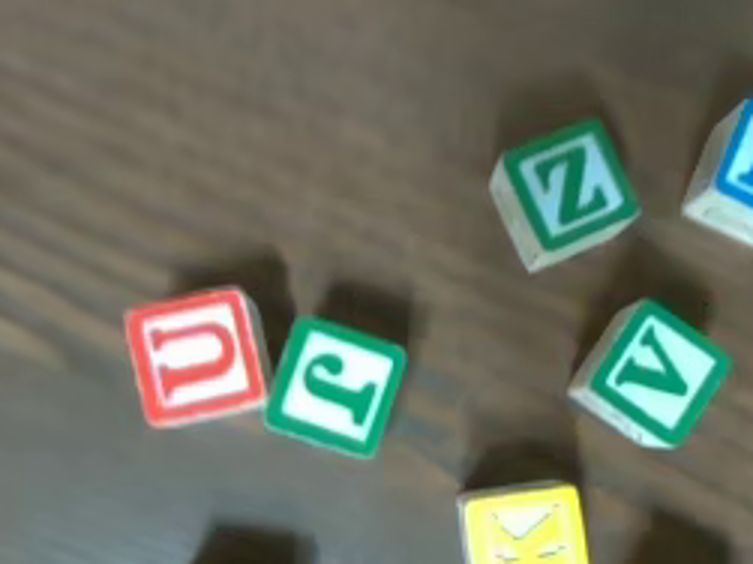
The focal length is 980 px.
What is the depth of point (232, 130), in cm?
28.4
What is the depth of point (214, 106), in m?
0.283
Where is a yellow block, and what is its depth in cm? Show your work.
Position in the image: (526, 556)
Endpoints: (465, 557), (587, 540)
Apparent span = √((587 − 465)² + (557 − 540)²) = 123 px
Real span ≈ 3.2 cm
Distance = focal length × real span ÷ apparent span = 980 × 3.2 ÷ 123 = 25.5 cm
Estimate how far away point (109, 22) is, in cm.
28.2
